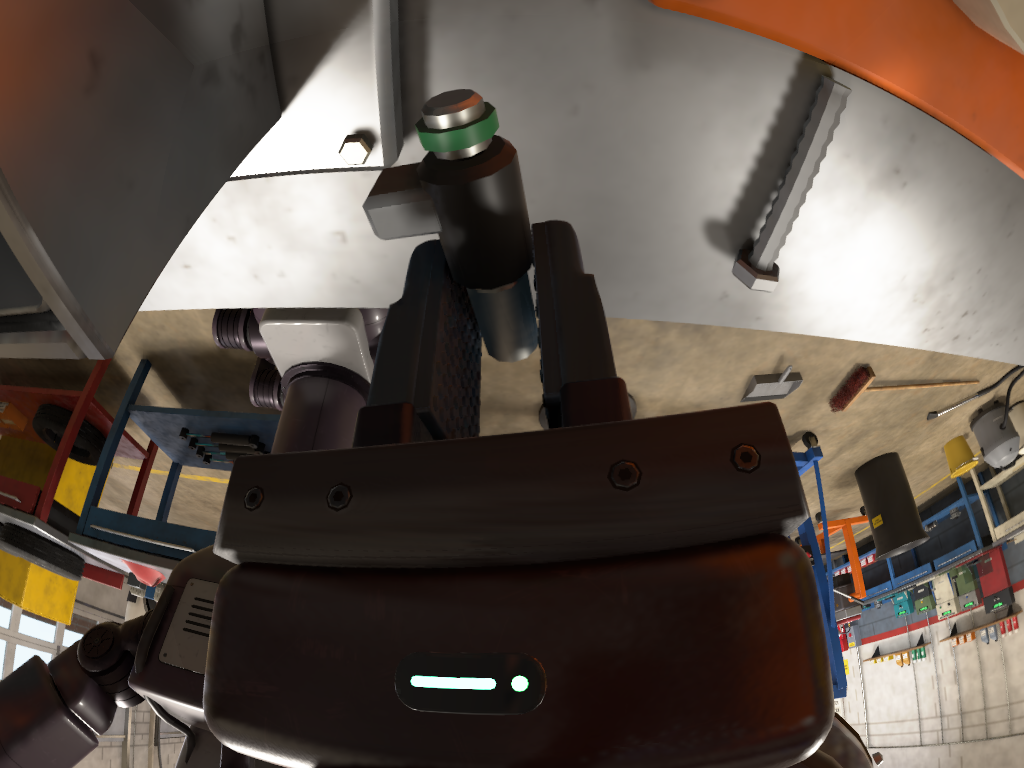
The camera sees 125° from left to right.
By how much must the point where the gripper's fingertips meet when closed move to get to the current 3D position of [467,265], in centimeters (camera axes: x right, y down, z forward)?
(-0.7, 0.2, -2.9)

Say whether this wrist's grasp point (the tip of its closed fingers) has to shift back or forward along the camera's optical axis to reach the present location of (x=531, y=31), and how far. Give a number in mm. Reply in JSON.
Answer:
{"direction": "forward", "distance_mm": 22}

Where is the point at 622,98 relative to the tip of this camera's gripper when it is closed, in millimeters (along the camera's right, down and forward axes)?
(50, -95, 45)

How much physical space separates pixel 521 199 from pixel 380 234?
1.23 inches

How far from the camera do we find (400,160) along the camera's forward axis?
0.198m

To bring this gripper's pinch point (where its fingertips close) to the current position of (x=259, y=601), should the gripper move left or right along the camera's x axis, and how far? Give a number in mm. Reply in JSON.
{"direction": "left", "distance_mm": 36}

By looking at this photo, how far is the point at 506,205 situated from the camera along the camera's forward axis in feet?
0.293

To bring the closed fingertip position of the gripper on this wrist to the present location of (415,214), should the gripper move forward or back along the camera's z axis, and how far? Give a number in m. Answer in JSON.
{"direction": "back", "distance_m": 0.037}

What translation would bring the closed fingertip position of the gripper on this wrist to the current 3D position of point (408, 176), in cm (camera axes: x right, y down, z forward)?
(-2.0, -1.6, -3.7)

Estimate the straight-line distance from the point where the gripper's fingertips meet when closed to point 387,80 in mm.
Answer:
99

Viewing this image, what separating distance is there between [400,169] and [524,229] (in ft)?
0.101

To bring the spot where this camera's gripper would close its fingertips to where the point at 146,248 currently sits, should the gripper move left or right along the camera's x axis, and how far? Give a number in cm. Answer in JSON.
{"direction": "left", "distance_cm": 8.7}

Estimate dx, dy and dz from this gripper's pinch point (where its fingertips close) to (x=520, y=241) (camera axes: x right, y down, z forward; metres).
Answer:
(0.004, -0.003, -0.030)

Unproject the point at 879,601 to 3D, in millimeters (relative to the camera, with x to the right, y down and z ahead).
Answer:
(5057, 2993, 4584)

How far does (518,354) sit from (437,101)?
0.231ft

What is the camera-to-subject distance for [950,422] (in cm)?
234.5

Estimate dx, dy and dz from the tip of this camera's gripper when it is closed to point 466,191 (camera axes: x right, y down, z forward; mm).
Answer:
(-6, -8, -45)

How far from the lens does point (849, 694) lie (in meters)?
4.807

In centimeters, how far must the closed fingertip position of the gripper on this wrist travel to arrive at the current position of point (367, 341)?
73.4

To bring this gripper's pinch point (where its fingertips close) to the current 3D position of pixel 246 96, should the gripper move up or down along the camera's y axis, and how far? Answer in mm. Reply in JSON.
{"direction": "up", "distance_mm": 68}
